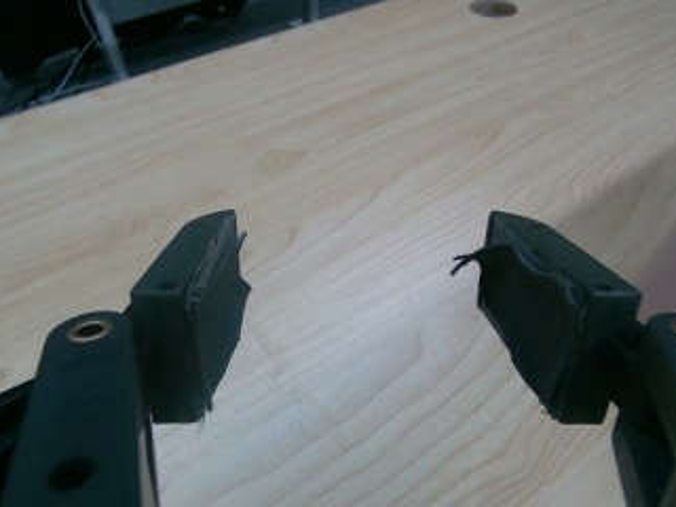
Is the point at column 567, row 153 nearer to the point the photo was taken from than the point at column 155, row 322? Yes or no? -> no
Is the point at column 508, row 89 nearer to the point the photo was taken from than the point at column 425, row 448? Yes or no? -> no
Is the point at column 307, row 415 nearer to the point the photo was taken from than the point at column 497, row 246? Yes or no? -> no
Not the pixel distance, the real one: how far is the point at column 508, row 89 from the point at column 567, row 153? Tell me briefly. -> About 8.8 cm, straight-line.
